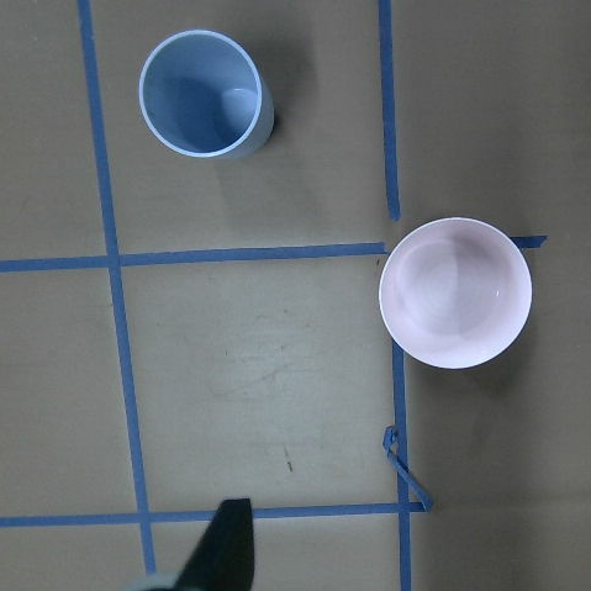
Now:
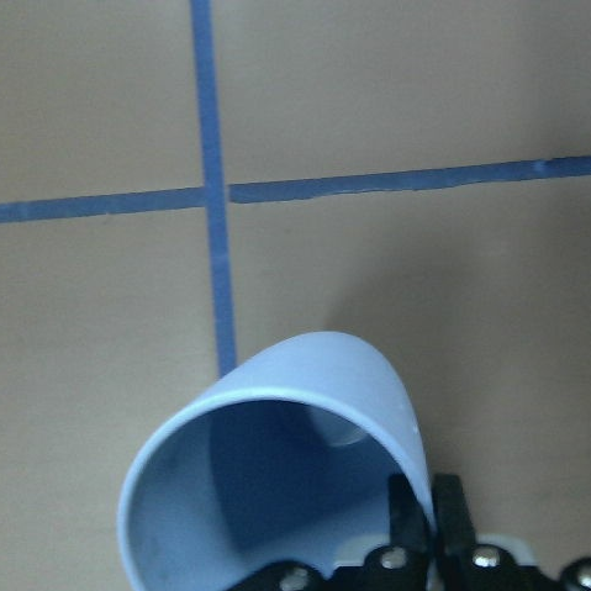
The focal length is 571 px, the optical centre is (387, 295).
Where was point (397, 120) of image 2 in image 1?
out of view
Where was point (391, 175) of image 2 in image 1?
out of view
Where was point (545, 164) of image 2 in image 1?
out of view
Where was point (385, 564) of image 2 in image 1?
on the gripper
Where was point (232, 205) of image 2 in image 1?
out of view
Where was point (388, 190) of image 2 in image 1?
out of view
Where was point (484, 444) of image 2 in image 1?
[545, 122]
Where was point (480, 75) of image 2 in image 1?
out of view
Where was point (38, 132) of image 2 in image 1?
out of view
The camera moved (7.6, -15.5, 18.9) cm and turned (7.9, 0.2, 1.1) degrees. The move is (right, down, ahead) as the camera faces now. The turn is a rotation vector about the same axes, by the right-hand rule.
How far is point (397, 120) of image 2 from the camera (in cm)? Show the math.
In image 1: out of view, so can't triangulate
Depth ≈ 28.9 cm
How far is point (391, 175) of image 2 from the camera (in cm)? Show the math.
In image 1: out of view, so can't triangulate
Depth ≈ 28.9 cm
